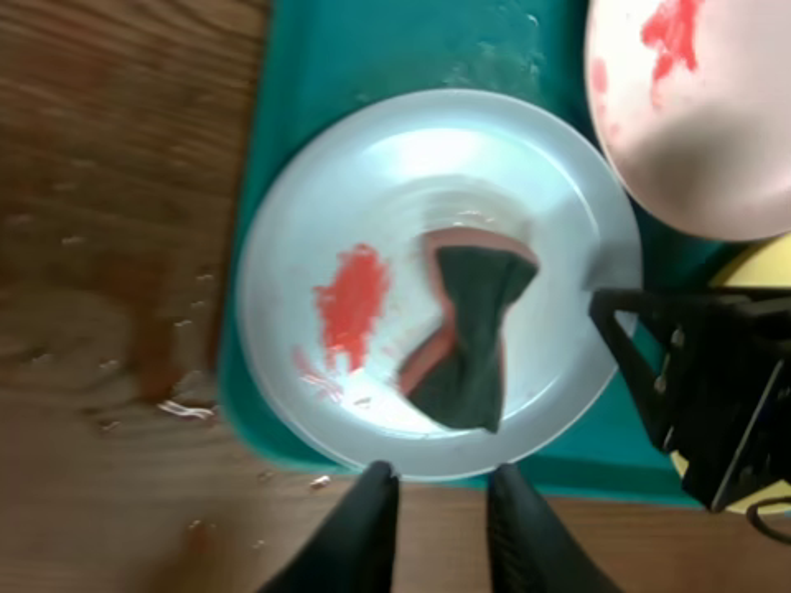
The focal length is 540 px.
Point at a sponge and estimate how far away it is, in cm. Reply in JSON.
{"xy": [480, 262], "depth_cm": 23.5}
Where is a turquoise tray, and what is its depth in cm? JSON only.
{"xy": [360, 50], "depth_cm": 22.2}
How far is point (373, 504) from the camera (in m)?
0.08
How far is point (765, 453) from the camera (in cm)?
18.5
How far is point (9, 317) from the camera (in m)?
0.23
